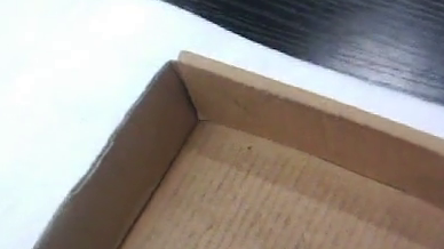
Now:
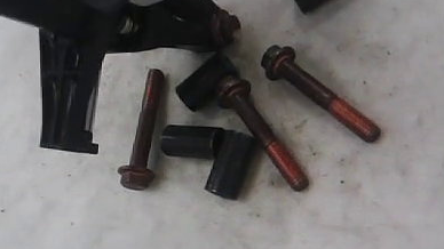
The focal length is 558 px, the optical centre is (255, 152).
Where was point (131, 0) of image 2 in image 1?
moved
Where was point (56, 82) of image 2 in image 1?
moved
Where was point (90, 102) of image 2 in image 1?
moved
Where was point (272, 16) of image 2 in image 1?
out of view
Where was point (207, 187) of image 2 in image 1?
out of view
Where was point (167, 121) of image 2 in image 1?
out of view
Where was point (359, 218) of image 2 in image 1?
out of view
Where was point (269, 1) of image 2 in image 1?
out of view
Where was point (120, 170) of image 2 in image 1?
out of view
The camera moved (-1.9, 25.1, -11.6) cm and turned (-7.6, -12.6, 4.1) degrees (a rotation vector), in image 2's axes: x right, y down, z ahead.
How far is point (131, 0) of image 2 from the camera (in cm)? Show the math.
Same point in image 1: it moved, so can't triangulate
Depth ≈ 20.0 cm
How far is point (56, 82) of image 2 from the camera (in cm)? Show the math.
Same point in image 1: it moved, so can't triangulate
Depth ≈ 25.0 cm
